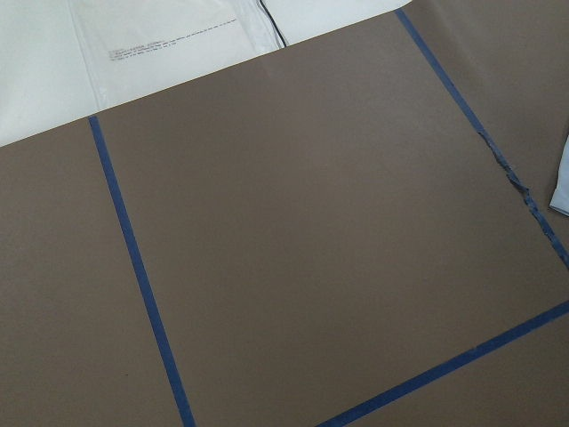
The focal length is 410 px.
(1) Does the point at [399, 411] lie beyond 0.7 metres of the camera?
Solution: nope
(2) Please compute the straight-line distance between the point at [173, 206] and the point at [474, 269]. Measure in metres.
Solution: approximately 0.316 metres
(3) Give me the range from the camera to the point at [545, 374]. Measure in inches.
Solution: approximately 15.1 inches
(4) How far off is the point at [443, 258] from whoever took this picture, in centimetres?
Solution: approximately 42.1 centimetres
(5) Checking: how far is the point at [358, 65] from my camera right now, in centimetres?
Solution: approximately 50.2 centimetres
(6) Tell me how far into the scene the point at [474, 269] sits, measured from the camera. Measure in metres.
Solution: approximately 0.417 metres
